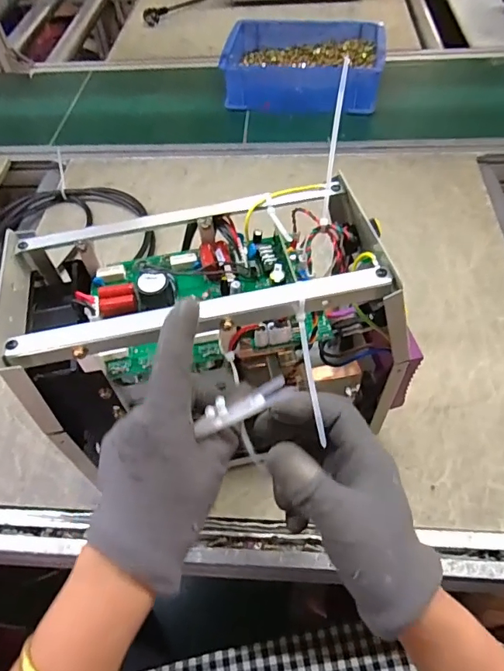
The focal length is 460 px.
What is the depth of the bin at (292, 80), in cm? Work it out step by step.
Edges: (219, 66), (383, 68)
Actual size ≈ 32.1 cm
Size in the image = √((383 - 219)² + (68 - 66)²) = 164 px
Depth = focal length · actual size / size in the image = 460 · 32.1 / 164 = 90.0 cm
